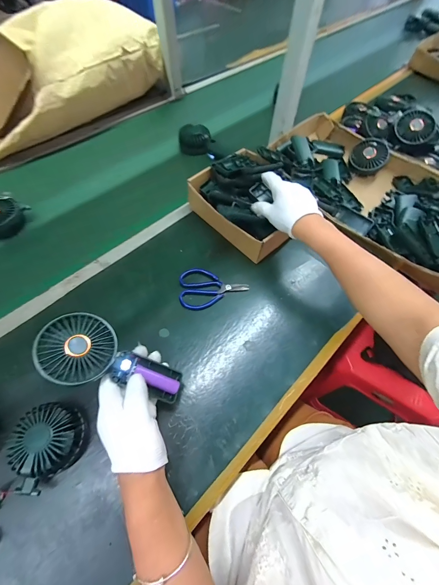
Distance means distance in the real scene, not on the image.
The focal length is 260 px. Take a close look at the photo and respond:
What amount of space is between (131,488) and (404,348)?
38.1 cm

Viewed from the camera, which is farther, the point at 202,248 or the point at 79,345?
the point at 202,248

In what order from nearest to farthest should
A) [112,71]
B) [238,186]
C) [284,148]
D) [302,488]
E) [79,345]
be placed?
[302,488] < [79,345] < [238,186] < [284,148] < [112,71]

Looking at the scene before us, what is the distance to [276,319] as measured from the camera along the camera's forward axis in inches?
18.63

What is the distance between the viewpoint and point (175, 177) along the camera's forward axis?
883 mm

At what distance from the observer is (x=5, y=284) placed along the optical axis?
2.116ft

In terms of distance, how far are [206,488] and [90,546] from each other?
149mm

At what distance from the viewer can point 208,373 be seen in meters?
0.421

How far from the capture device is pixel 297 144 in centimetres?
61.7

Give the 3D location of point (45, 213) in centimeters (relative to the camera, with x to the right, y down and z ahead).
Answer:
(-48.7, -22.2, 73.3)

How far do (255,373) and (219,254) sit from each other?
238mm

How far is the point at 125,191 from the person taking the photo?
857mm

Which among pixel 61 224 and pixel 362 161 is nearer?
pixel 362 161

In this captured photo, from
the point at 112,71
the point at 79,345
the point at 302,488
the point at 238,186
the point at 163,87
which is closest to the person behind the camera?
the point at 302,488

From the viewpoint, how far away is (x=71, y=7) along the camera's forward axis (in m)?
0.697

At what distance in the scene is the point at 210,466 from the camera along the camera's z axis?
14.37 inches

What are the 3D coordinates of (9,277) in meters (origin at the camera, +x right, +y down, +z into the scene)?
(-0.523, -0.037, 0.653)

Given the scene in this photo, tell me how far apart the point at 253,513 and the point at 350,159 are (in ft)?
2.508

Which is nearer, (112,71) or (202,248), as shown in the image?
(202,248)

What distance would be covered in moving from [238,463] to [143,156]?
0.873 metres

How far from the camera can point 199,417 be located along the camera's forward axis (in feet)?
1.288

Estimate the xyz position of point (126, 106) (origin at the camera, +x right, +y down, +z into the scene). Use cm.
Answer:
(-29.4, -59.2, 83.1)

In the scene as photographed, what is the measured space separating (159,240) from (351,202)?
455mm
